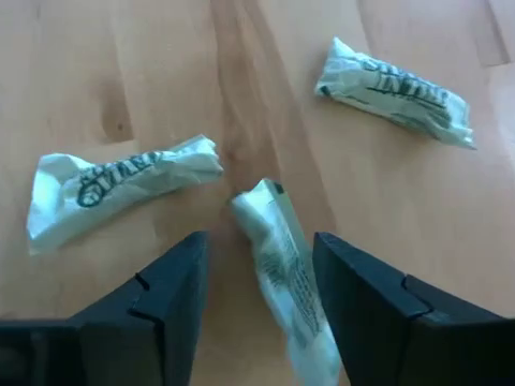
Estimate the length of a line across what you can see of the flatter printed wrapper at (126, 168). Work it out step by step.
Actual size ≈ 5.2 cm
Opposite edges: (29, 211), (202, 136)
Apparent size = √((202 − 29)² + (211 − 136)²) = 189 px
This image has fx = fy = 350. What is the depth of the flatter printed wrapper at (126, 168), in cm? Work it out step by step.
Distance from the camera = focal length × actual size ÷ apparent size = 350 × 5.2 ÷ 189 = 9.6 cm
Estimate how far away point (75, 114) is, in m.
0.11
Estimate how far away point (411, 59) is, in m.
0.13
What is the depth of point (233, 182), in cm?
11.4
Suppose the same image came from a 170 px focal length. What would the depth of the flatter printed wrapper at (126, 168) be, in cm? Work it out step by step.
Distance from the camera = focal length × actual size ÷ apparent size = 170 × 5.2 ÷ 189 = 4.7 cm
